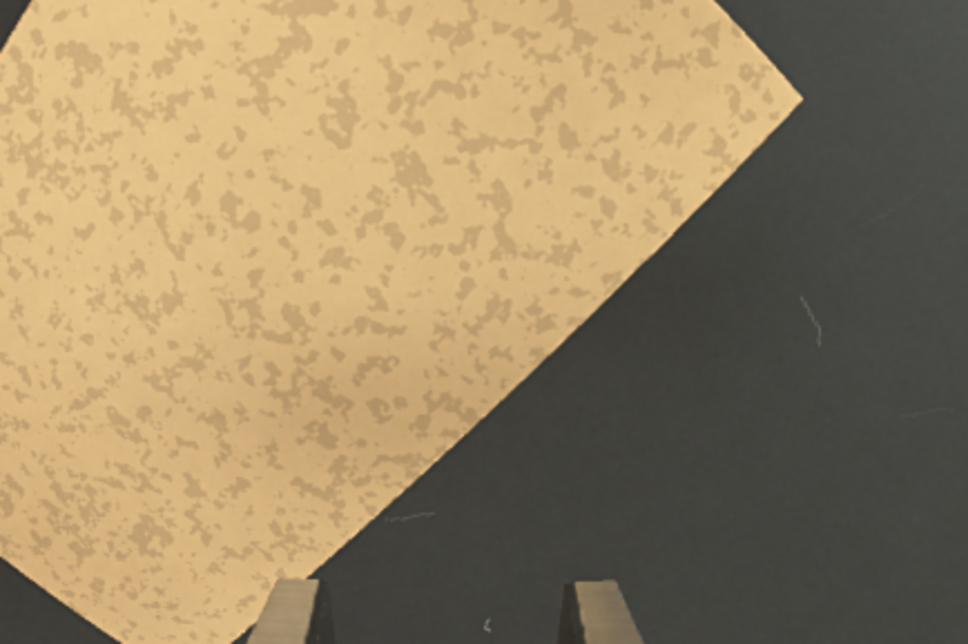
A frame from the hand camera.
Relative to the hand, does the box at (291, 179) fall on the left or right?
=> left
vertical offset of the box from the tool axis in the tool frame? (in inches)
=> up: 2.0
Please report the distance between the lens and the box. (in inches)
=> 5.5
